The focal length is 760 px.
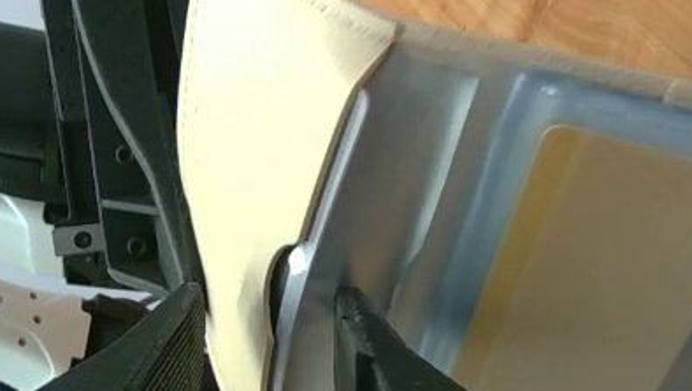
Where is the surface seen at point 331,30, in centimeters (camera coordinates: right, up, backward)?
(-0.3, 2.8, -13.0)

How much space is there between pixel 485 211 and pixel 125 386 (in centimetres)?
7.2

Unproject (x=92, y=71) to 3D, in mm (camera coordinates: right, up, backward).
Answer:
(-80, 39, -233)

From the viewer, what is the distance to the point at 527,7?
40.7 centimetres

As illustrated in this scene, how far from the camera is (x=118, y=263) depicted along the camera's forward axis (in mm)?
238

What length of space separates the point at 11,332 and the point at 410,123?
420mm

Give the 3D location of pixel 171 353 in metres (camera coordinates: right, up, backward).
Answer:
(-0.026, -0.023, -0.109)

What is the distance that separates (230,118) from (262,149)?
1.6 centimetres

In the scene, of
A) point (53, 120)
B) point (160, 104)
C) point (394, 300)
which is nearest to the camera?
point (394, 300)

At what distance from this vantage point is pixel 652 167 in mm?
128

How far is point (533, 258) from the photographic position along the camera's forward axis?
0.449ft

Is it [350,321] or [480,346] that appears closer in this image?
[350,321]

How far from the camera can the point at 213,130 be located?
6.55 inches

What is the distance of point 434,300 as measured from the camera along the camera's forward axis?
14.4cm

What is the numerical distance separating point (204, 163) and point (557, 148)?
8.0cm

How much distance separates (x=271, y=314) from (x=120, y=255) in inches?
4.33

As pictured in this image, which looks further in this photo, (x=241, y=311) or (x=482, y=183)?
(x=241, y=311)

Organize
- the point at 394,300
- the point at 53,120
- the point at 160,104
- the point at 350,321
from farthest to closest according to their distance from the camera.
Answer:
the point at 53,120 → the point at 160,104 → the point at 394,300 → the point at 350,321

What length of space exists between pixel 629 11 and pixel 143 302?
388 mm

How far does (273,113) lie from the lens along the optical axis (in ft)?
0.472

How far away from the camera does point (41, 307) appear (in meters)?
0.490

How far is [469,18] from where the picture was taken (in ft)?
1.511

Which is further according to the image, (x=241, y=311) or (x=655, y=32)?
(x=655, y=32)
